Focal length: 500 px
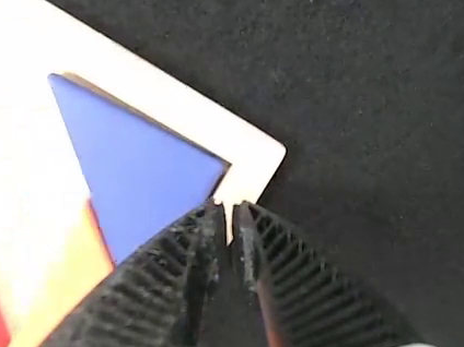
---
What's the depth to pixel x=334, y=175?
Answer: 0.141 m
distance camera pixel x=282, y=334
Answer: 0.088 m
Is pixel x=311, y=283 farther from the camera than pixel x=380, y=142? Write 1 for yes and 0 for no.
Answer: 0
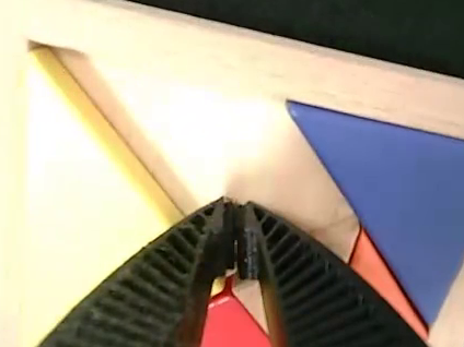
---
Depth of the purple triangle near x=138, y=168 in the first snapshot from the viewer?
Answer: 0.128 m
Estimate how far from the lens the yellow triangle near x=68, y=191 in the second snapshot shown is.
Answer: 0.117 m
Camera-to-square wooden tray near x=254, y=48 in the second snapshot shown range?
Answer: 0.098 m
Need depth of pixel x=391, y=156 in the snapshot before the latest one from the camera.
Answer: 0.142 m
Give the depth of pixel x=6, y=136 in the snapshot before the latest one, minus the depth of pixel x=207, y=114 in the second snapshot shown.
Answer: 0.020 m
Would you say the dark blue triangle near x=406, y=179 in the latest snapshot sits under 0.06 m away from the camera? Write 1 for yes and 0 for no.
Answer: 0
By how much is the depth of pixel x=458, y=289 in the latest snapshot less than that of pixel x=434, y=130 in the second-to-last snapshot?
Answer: 0.025 m
